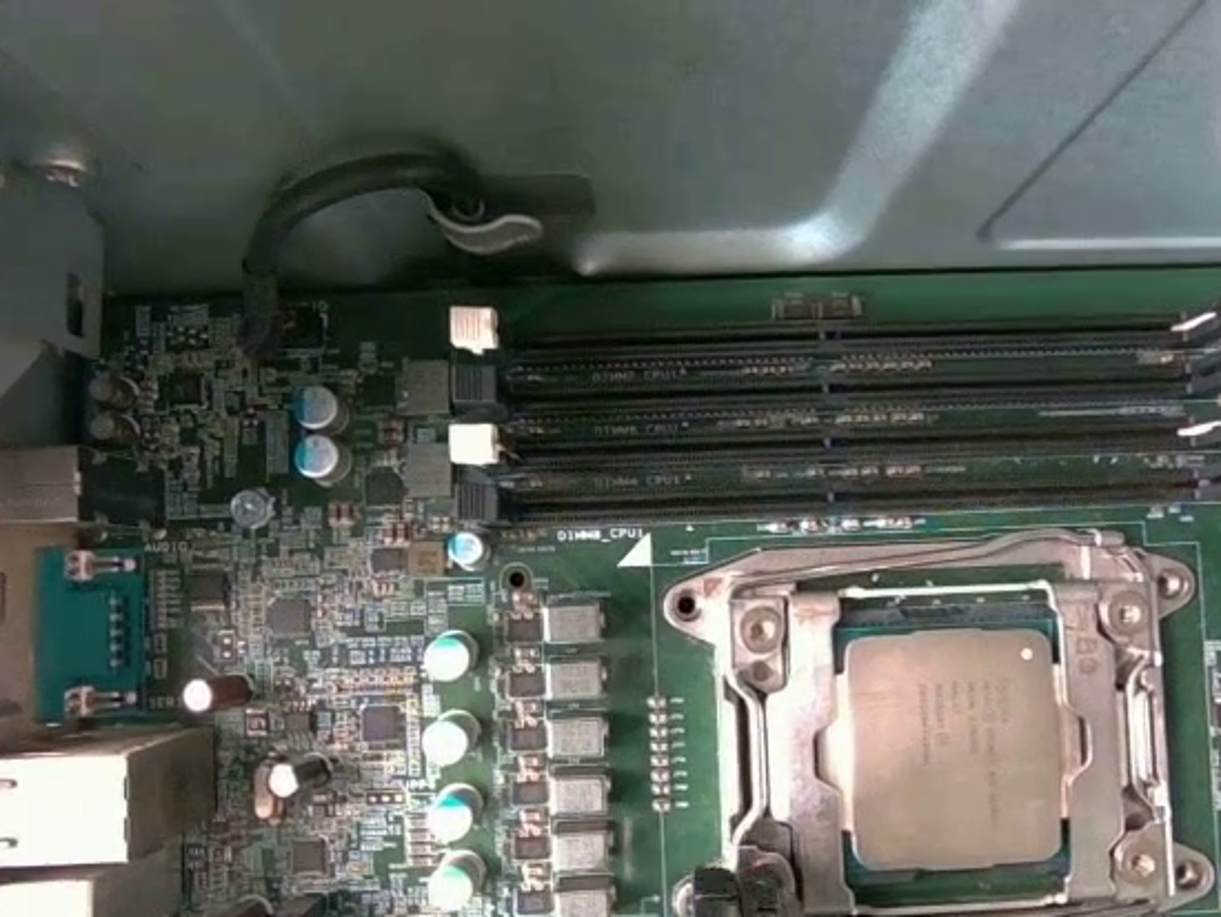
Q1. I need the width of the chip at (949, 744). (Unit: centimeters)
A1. 4.4cm

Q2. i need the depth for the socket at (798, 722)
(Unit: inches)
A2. 6.3in

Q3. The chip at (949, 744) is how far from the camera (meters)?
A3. 0.160m

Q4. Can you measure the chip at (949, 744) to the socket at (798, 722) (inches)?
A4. 1.1in

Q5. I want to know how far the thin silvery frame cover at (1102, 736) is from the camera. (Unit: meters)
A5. 0.162m

